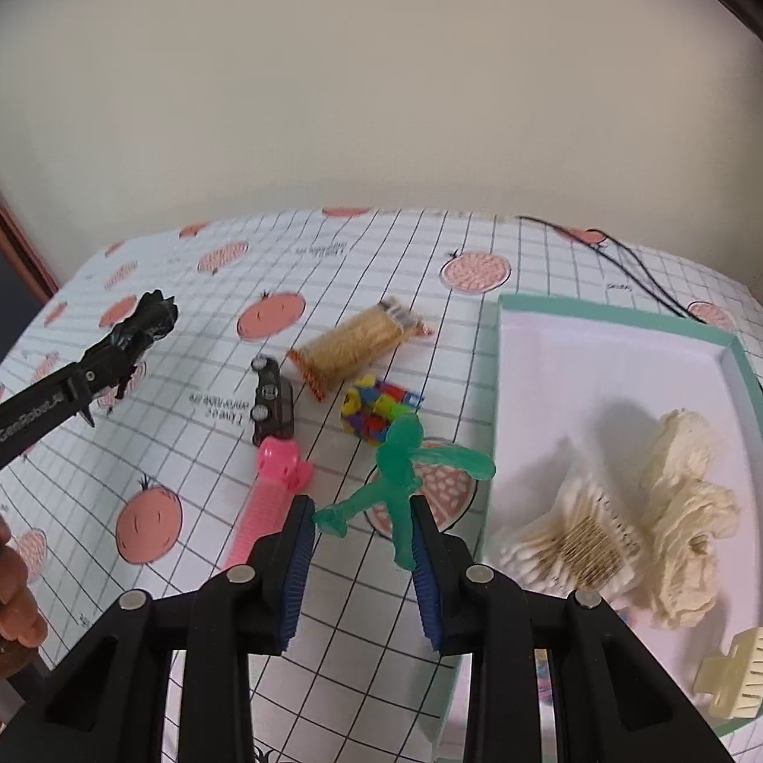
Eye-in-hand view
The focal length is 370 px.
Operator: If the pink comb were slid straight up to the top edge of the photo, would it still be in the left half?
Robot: yes
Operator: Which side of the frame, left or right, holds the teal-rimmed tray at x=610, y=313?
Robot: right
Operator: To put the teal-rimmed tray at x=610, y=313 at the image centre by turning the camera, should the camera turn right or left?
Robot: right
